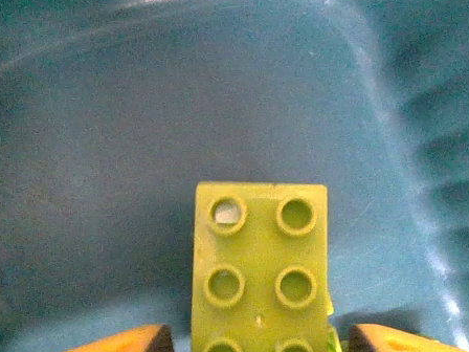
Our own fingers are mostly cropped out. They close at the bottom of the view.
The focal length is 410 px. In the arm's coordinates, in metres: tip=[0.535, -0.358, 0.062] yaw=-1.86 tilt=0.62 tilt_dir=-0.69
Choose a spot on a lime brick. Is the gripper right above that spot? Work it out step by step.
Lime brick: pixel (260, 300)
Going straight down, the gripper lands at: (260, 343)
Gap right in the image ≈ -0.003 m
Gap up in the image ≈ 0.012 m
Image right, in the arm's axes = (cos(yaw), sin(yaw)) = (cos(-1.86), sin(-1.86)) = (-0.285, -0.958)
Image up, in the arm's axes = (-sin(yaw), cos(yaw)) = (0.958, -0.285)
Move = gap right · image right + gap up · image up = -0.003 · (-0.285, -0.958) + 0.012 · (0.958, -0.285) = (0.012, -0.001) m
Goal = tip + move = (0.535, -0.358) + (0.012, -0.001) = (0.547, -0.359) m
Distance to move = √(0.012² + (-0.001)²) = 0.012 m
Lined up (within 0.02 m)? 0.012 < 0.02, so yes
